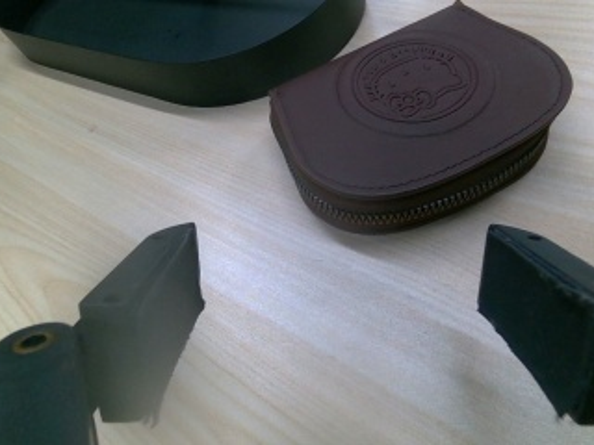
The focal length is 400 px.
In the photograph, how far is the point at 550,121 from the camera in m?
0.135

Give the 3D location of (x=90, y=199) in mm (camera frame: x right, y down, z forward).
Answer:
(-105, -12, 206)

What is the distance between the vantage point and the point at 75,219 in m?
0.201

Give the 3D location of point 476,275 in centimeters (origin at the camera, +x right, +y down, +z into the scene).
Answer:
(6.3, 1.9, 14.0)

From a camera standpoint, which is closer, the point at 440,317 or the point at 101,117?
the point at 440,317

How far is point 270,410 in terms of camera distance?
0.436 ft

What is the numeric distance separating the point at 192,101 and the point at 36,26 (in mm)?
210

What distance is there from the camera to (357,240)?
0.519 ft

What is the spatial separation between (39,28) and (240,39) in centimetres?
19.7

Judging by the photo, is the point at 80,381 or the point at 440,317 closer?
the point at 80,381

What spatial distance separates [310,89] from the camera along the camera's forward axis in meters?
0.168

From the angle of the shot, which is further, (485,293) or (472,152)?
(472,152)

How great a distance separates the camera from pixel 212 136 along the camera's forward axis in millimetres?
209

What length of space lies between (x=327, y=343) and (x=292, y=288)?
0.025m

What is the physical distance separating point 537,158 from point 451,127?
3.9 cm

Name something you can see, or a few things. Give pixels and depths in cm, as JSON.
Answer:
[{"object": "brown zipped leather pouch", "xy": [422, 112], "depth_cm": 14.8}]

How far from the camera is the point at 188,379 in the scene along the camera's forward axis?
145mm

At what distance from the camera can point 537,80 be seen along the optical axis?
143 millimetres
